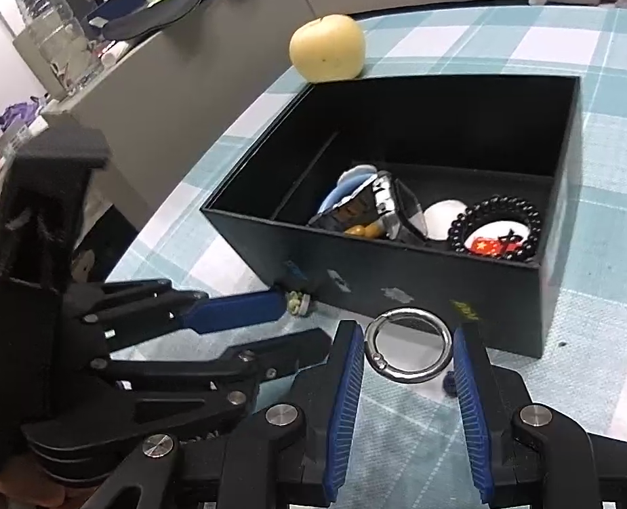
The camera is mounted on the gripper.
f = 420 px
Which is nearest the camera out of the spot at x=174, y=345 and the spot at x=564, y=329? spot at x=564, y=329
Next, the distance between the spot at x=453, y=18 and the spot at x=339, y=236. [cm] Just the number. 39.4
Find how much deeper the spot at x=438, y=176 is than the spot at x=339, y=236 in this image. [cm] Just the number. 9.4
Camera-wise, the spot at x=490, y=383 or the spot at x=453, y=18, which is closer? spot at x=490, y=383
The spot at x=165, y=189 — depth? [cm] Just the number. 48.1
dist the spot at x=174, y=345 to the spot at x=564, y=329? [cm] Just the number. 24.1
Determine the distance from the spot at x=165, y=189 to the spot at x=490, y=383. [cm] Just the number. 46.5
